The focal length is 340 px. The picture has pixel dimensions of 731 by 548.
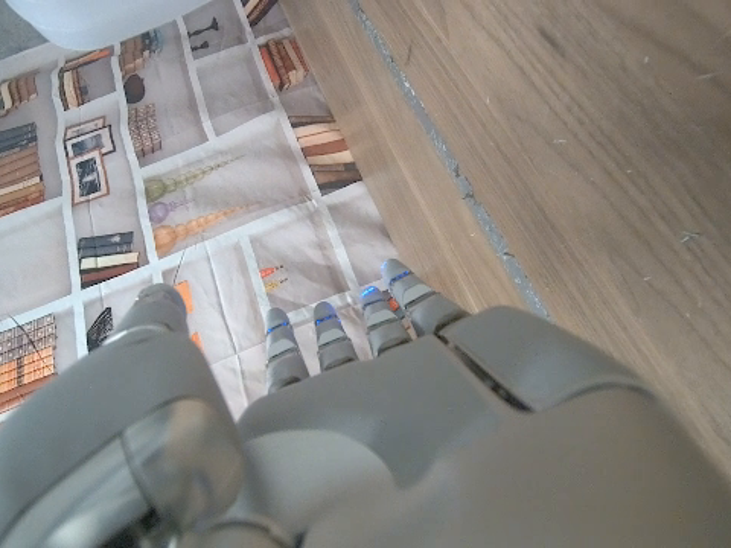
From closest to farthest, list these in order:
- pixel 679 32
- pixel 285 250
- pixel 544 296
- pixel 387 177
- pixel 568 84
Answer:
pixel 679 32 → pixel 568 84 → pixel 544 296 → pixel 387 177 → pixel 285 250

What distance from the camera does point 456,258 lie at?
38.6cm

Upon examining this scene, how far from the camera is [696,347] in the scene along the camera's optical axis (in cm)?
18.1

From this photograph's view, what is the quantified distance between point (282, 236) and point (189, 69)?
0.464 meters

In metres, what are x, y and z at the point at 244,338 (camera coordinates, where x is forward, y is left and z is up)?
(0.522, 0.194, -0.094)

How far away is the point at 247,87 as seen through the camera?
720 millimetres

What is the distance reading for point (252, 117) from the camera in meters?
0.686

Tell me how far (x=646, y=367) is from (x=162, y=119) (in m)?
0.835

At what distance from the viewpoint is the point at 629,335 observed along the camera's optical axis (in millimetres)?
213

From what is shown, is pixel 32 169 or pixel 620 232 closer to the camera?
pixel 620 232

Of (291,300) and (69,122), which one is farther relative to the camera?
(69,122)

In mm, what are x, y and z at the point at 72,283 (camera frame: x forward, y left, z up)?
(550, 518, -16)

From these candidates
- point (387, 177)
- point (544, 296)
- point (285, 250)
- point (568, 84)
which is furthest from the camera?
point (285, 250)

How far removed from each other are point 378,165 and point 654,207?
392mm

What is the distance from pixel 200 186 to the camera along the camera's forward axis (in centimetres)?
63.4

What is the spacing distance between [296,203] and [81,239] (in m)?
0.405

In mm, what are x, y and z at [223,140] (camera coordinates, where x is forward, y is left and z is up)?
(670, 291, 249)

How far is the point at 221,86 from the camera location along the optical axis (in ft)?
2.370

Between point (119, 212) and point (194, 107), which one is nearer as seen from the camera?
point (119, 212)

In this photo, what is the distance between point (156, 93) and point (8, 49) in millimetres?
430

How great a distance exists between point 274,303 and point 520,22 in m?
0.450

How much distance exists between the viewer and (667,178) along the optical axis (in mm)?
166

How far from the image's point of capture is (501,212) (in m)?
0.285
